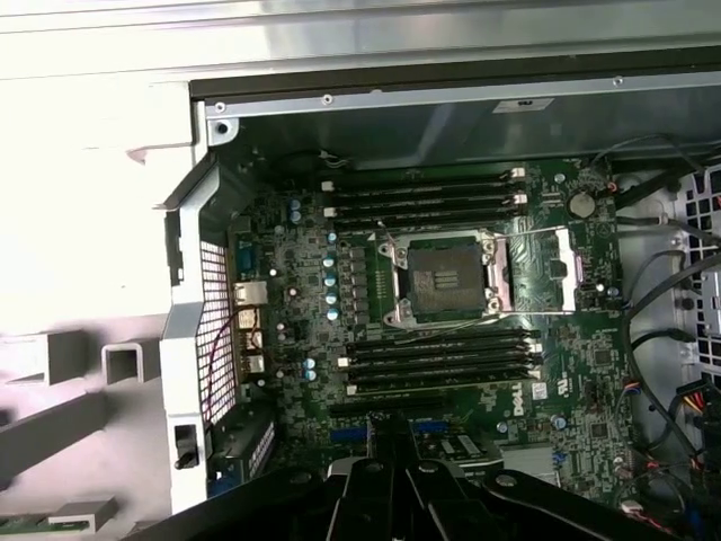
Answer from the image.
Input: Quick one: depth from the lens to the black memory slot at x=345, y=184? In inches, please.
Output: 13.8 in
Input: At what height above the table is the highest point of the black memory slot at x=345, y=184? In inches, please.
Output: 0.9 in
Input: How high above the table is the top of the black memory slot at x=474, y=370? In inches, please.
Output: 0.6 in
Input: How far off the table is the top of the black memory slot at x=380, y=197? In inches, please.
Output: 0.9 in
